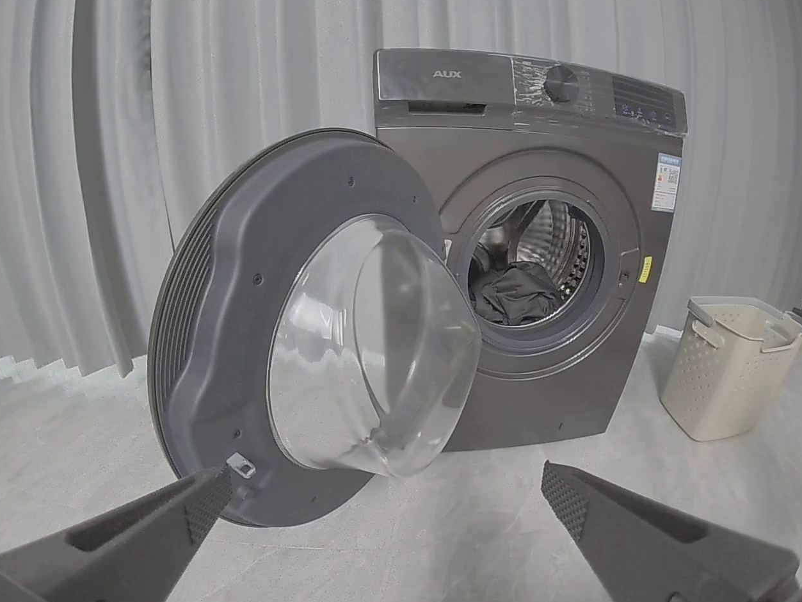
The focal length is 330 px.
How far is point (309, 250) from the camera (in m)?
0.26
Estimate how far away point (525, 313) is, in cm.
69.6
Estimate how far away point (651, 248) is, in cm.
54.1
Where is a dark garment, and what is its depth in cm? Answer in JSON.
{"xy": [518, 294], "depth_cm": 70.6}
